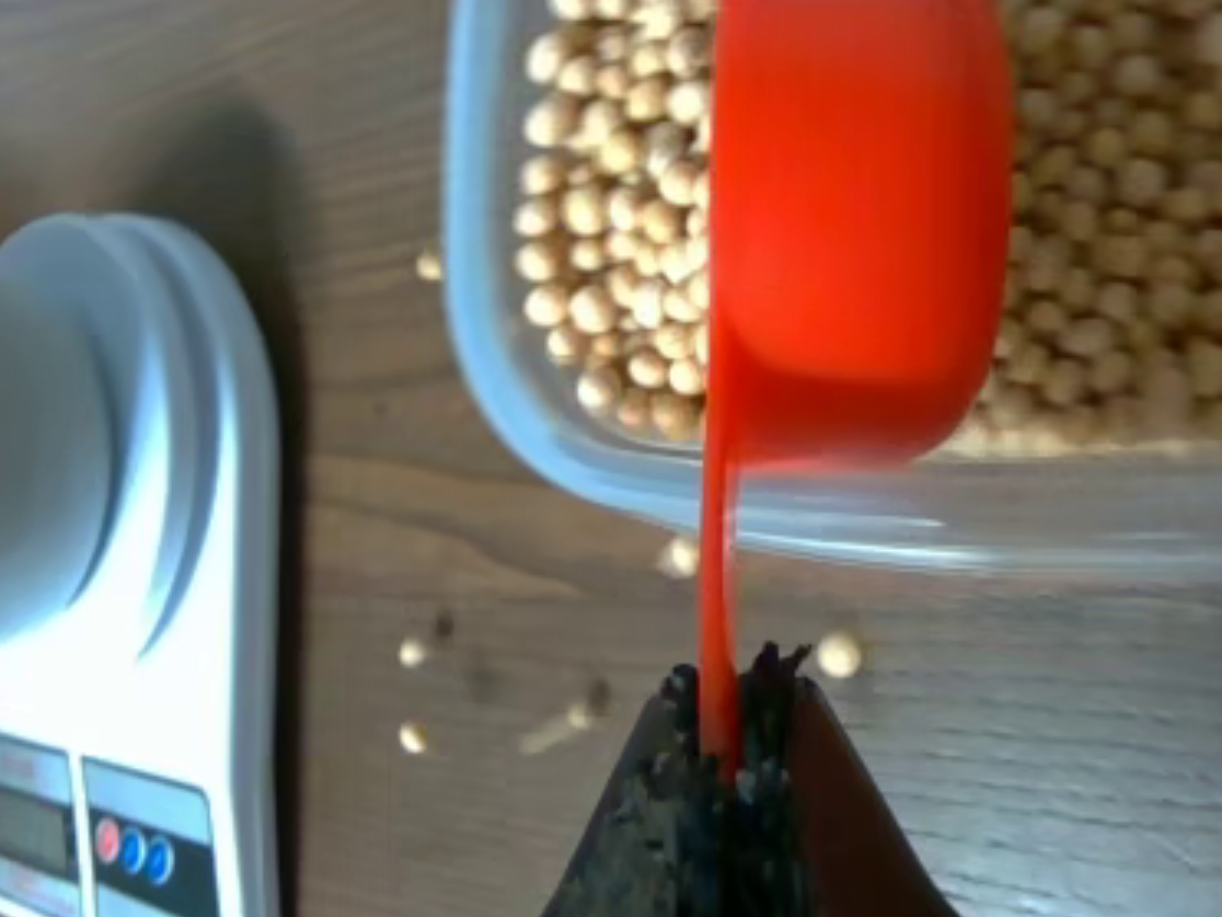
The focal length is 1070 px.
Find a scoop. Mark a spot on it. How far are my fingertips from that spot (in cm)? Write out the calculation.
Where the fingertips would meet: at (704, 787), depth ≈ 9.5 cm
Scoop: at (859, 83), depth ≈ 10.0 cm
Ahead = object depth - fingertip depth = 10.0 - 9.5 = 0.5 cm
Right of the fingertips ≈ 1.5 cm
Down from the fingertips ≈ -6.4 cm
Total distance = √(ahead² + right² + down²) = √(0.5² + 1.5² + (-6.4)²) = 6.6 cm
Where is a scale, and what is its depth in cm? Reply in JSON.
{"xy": [113, 708], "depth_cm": 30.2}
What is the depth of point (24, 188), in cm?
40.5
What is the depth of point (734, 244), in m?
0.098
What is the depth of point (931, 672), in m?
0.197
